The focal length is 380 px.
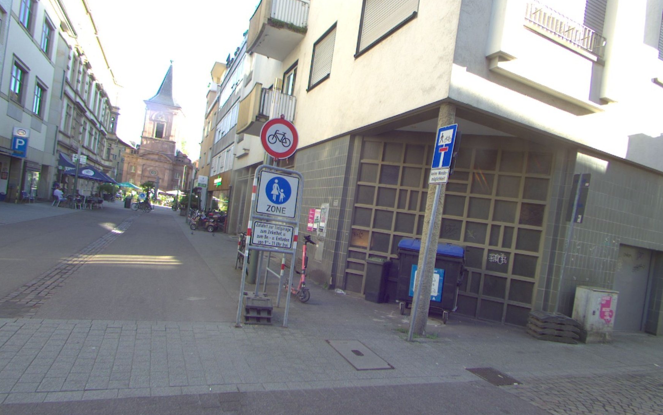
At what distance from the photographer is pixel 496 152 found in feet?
26.4

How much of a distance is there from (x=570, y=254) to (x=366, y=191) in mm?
4296

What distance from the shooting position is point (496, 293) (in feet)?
25.5

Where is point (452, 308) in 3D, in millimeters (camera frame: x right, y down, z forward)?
(2255, 1802, 6972)

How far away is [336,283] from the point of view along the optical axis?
29.4 feet

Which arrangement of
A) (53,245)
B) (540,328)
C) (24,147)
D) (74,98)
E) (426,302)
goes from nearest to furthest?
(426,302), (540,328), (53,245), (24,147), (74,98)

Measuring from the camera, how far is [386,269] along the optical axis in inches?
322

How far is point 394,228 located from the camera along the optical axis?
858 cm

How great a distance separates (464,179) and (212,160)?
28717 millimetres

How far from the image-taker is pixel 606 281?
796 centimetres

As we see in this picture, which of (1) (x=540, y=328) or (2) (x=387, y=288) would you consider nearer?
(1) (x=540, y=328)

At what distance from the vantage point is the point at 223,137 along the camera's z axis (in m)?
28.0

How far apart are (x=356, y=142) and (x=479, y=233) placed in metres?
3.38

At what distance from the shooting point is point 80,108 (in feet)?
110

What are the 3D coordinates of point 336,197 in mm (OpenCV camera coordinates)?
(107, -239, 9311)

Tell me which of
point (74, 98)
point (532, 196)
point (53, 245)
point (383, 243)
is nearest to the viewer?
point (532, 196)

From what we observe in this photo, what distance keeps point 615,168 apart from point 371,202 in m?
5.04

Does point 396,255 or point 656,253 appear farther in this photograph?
point 656,253

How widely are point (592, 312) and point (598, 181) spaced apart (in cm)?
254

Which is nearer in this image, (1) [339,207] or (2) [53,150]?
(1) [339,207]

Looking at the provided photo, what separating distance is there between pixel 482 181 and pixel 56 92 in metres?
29.4

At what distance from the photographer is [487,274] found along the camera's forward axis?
7.81 metres

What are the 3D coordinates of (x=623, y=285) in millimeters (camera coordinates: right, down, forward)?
(6737, 1734, 8769)
